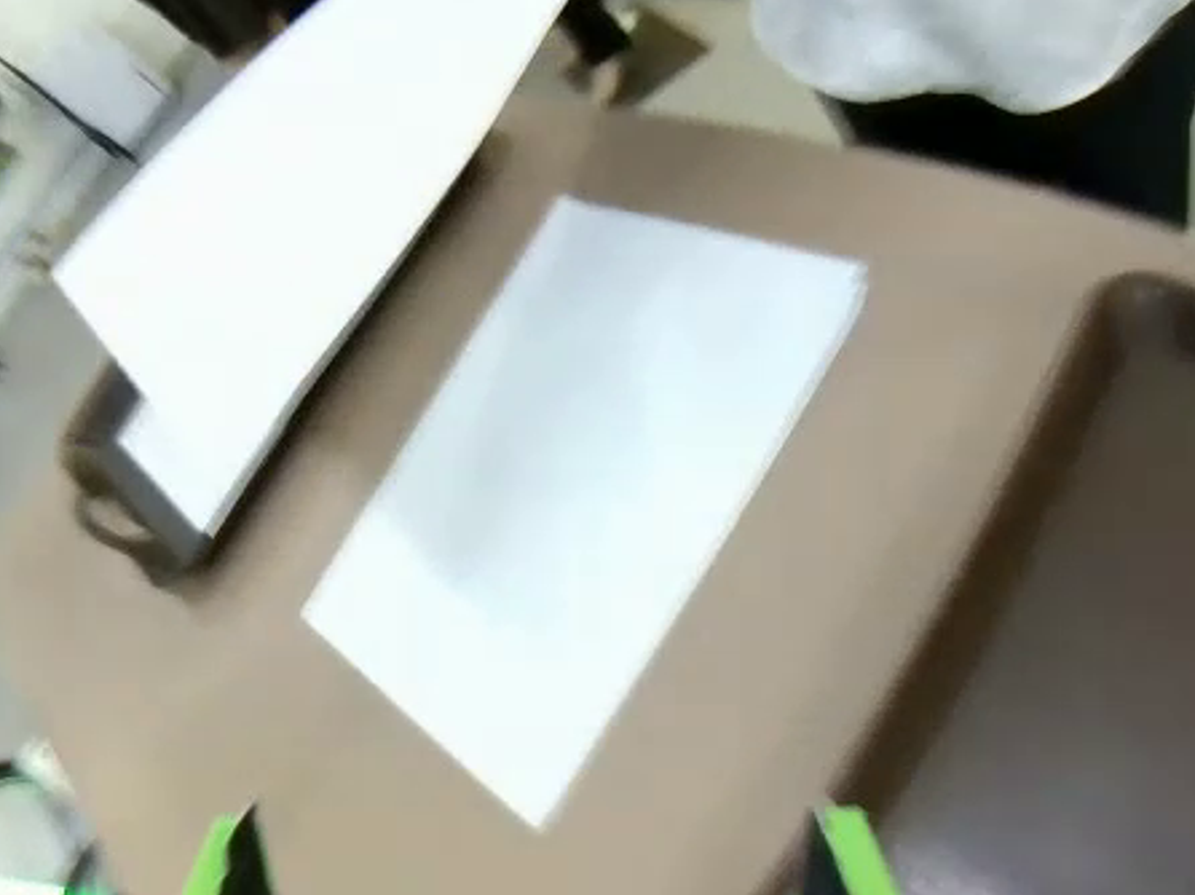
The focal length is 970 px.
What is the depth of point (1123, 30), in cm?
46.8
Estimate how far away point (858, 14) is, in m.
0.56
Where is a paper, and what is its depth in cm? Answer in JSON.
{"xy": [593, 446], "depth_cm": 48.6}
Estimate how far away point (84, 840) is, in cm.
79.8
